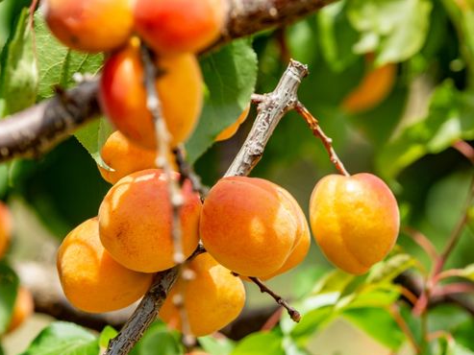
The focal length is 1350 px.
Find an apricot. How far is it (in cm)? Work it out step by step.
Pixel: (134, 95)
Edge pixels: (100, 85), (201, 106)
Apparent span = sqrt((201 - 100)^2 + (106 - 85)^2) = 103 px
Physical span ≈ 3.8 cm
Distance from the camera = focal length * physical span / apparent span = 1350 * 3.8 / 103 = 49.8 cm
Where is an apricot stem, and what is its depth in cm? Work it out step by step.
Pixel: (321, 136)
Edge pixels: (297, 102), (347, 175)
Apparent span = sqrt((347 - 297)^2 + (175 - 102)^2) = 88 px
Physical span ≈ 4.5 cm
Distance from the camera = focal length * physical span / apparent span = 1350 * 4.5 / 88 = 69.0 cm
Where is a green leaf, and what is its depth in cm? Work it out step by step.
Pixel: (223, 92)
Edge pixels: (192, 163), (246, 38)
Apparent span = sqrt((246 - 192)^2 + (163 - 38)^2) = 136 px
Physical span ≈ 5.8 cm
Distance from the camera = focal length * physical span / apparent span = 1350 * 5.8 / 136 = 57.6 cm
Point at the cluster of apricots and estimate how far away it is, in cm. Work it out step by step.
Pixel: (224, 235)
Edge pixels: (57, 264), (397, 215)
Apparent span = sqrt((397 - 57)^2 + (264 - 215)^2) = 344 px
Physical span ≈ 16.7 cm
Distance from the camera = focal length * physical span / apparent span = 1350 * 16.7 / 344 = 65.5 cm
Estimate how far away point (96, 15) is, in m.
0.503
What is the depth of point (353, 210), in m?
0.678
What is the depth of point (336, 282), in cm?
86.2
